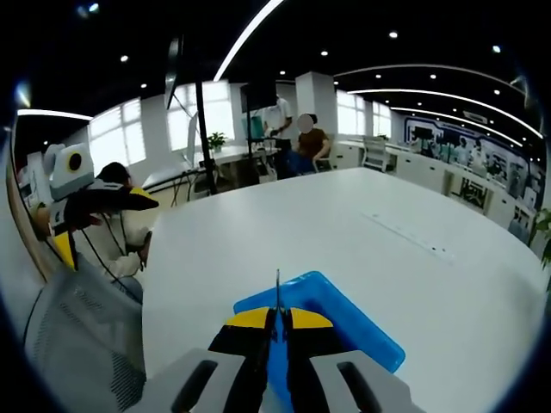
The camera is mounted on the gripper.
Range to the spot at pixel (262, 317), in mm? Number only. 88
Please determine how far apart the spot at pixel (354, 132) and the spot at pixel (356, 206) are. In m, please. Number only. 5.599
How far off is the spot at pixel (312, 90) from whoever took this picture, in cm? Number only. 309.2
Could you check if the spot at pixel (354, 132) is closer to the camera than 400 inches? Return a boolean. true
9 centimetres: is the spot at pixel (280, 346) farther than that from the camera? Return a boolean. true
